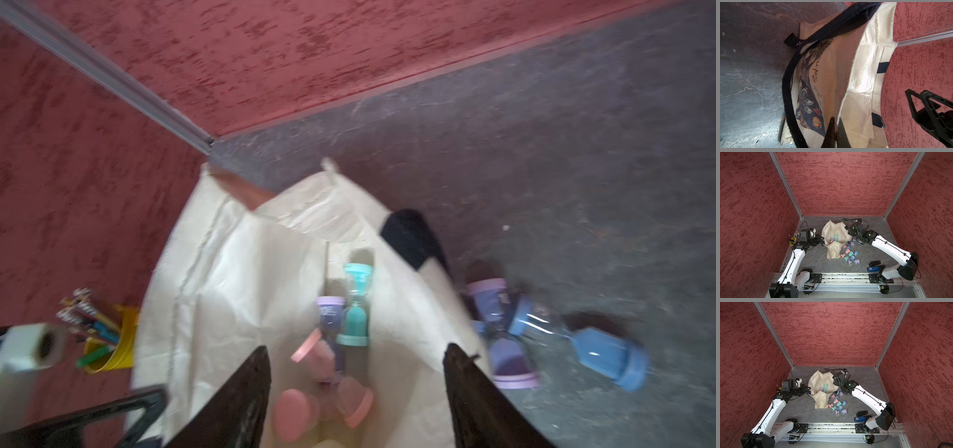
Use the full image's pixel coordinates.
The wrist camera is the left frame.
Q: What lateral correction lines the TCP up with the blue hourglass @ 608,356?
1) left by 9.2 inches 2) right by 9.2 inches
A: 2)
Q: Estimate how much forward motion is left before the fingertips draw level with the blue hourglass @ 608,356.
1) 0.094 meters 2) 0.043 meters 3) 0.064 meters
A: 1)
